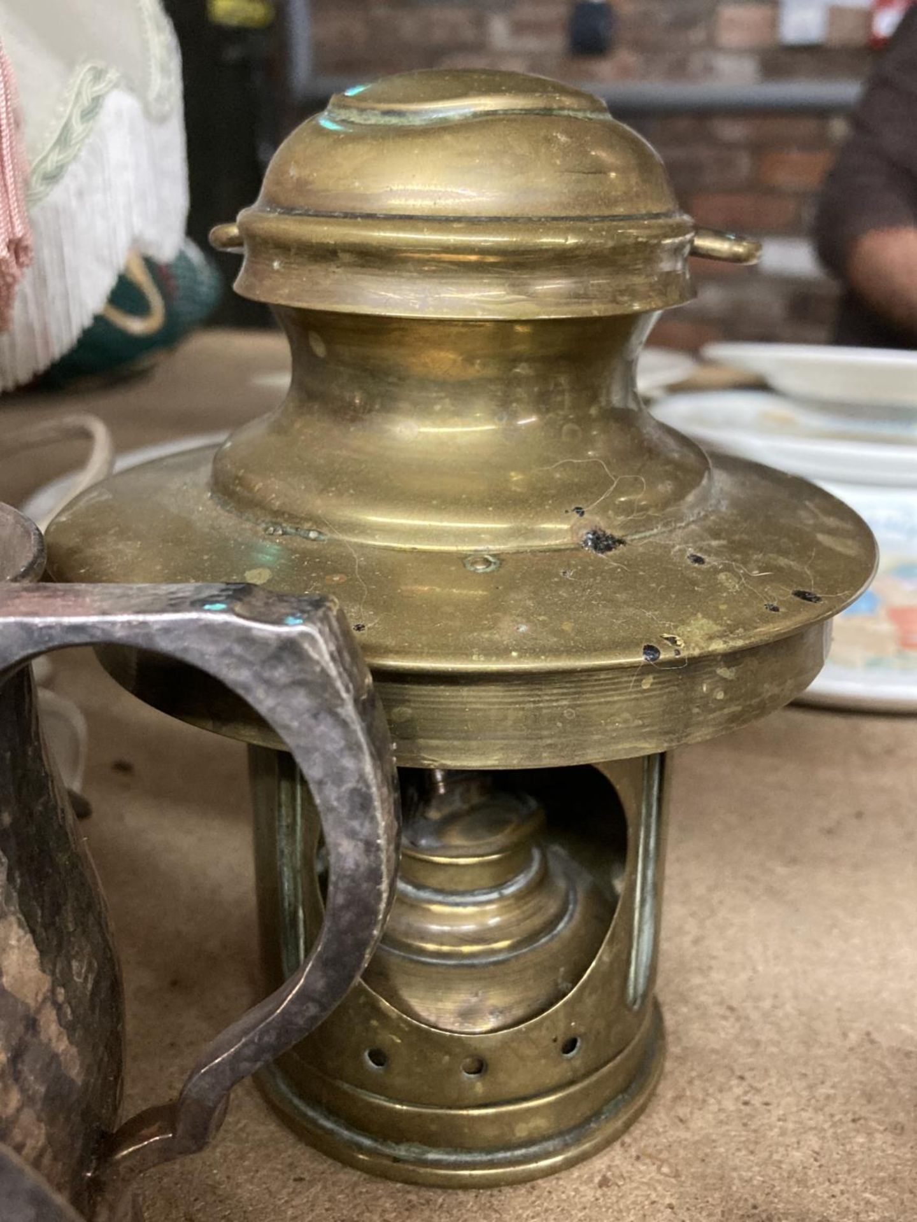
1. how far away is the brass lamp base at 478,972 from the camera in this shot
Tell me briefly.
That's 38.6 cm.
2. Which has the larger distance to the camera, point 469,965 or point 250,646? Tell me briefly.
The more distant is point 469,965.
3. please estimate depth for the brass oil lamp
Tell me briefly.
34.4 cm from the camera.
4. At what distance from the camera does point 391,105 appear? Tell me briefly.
About 36.2 cm.
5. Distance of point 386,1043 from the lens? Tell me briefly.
Approximately 37.4 cm.
